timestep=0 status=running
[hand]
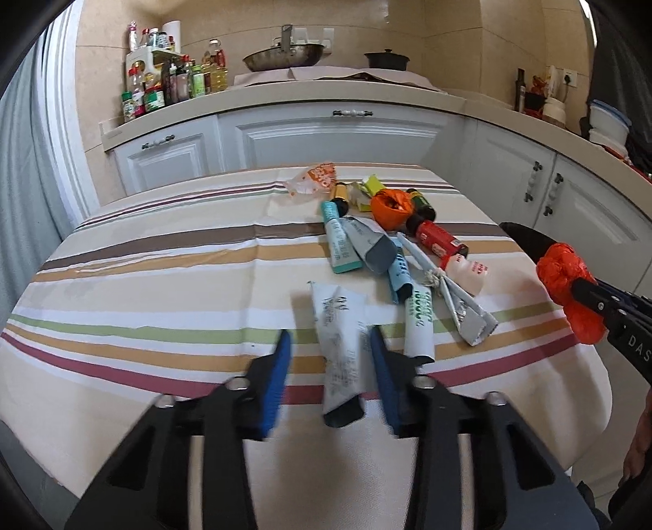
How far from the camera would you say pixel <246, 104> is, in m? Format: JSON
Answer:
{"result_m": 0.546}
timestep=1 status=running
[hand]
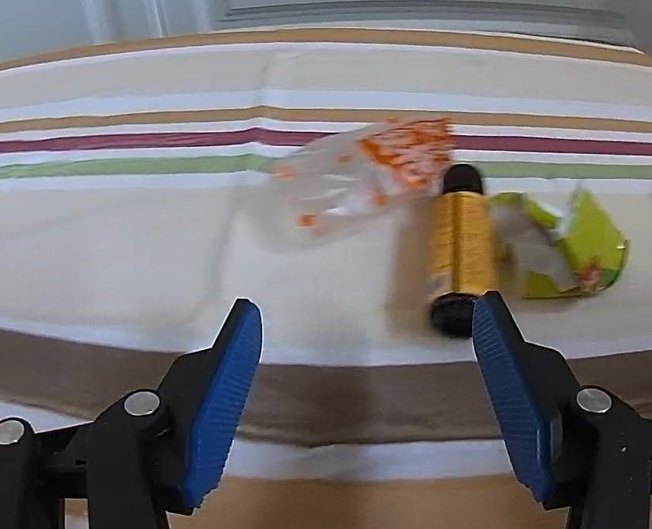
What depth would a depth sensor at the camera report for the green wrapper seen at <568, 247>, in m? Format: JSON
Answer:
{"result_m": 0.142}
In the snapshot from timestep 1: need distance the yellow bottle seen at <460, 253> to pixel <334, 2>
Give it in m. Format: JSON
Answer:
{"result_m": 0.513}
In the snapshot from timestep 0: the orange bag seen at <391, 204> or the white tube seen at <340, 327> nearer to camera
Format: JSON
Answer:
{"result": "white tube"}
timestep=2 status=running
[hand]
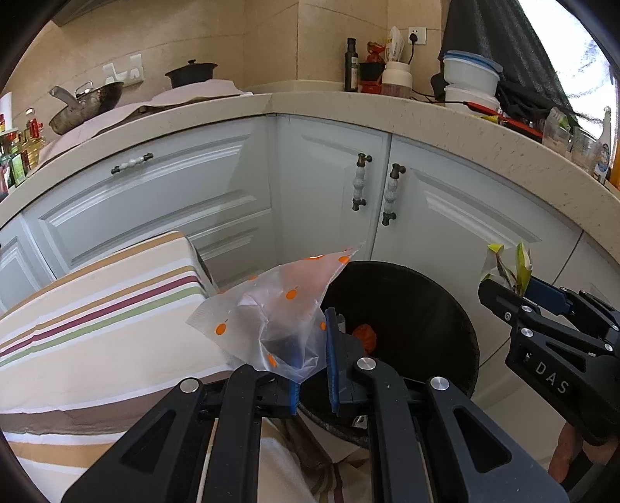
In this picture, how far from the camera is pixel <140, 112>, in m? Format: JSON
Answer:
{"result_m": 0.390}
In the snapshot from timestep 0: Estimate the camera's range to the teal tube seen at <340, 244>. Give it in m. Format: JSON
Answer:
{"result_m": 0.216}
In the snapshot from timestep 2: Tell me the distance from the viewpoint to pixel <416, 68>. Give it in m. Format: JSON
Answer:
{"result_m": 0.616}
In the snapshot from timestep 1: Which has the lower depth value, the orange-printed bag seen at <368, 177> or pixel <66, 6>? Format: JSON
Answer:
{"result": "orange-printed bag seen at <368, 177>"}
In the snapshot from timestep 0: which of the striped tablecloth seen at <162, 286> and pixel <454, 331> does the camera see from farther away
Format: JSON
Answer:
{"result": "striped tablecloth seen at <162, 286>"}
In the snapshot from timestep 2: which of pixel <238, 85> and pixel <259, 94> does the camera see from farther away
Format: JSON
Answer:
{"result": "pixel <238, 85>"}
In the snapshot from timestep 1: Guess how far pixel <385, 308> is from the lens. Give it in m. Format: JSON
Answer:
{"result_m": 0.169}
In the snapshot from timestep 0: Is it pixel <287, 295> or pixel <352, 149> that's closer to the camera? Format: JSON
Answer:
{"result": "pixel <287, 295>"}
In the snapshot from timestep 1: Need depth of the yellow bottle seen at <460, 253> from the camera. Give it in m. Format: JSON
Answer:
{"result_m": 0.156}
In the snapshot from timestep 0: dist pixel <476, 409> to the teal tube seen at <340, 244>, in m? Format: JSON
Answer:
{"result_m": 0.172}
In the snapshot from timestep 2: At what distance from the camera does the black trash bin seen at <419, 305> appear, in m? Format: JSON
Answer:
{"result_m": 0.356}
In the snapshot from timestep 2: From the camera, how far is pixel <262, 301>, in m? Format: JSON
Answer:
{"result_m": 0.104}
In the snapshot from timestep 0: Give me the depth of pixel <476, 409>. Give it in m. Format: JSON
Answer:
{"result_m": 0.064}
